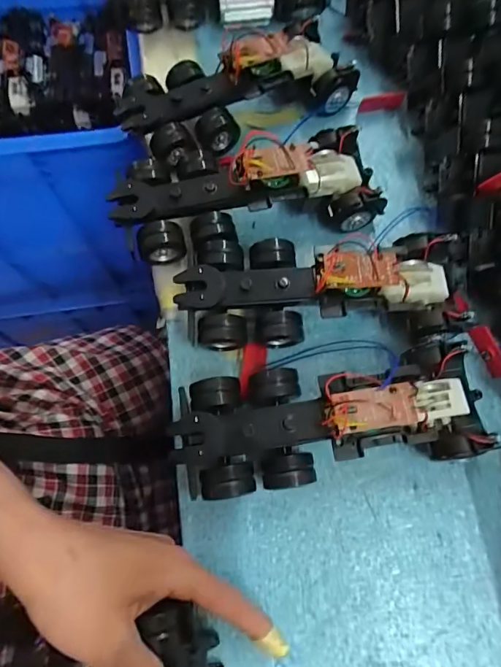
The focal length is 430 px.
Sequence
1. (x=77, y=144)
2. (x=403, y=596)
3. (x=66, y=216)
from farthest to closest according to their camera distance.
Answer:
(x=66, y=216) → (x=77, y=144) → (x=403, y=596)

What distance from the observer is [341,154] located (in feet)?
1.028

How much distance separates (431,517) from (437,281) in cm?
15.5

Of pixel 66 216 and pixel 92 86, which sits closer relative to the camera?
pixel 66 216

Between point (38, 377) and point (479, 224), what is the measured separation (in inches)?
15.59

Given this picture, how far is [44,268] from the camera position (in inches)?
22.78

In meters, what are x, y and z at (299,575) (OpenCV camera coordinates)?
(0.030, 0.148, 0.261)

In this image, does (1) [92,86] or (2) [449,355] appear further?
(1) [92,86]

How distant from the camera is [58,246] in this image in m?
0.528

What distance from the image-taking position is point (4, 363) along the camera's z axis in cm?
41.8

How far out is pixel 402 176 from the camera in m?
0.360

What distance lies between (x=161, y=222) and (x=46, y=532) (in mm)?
196

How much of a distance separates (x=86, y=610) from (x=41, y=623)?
0.068 ft

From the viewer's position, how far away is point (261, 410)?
0.849ft

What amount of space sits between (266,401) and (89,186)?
317 mm

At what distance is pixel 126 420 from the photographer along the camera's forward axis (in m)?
0.447

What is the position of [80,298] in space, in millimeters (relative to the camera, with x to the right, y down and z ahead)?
(-266, -55, 669)

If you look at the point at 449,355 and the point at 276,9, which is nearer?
the point at 449,355

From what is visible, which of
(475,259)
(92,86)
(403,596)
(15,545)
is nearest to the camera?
(15,545)

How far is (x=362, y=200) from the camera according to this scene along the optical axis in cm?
30.3

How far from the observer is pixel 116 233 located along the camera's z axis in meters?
0.515

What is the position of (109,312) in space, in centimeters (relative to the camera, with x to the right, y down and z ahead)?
(-23.5, -3.5, 71.4)

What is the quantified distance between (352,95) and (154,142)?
17.5 cm
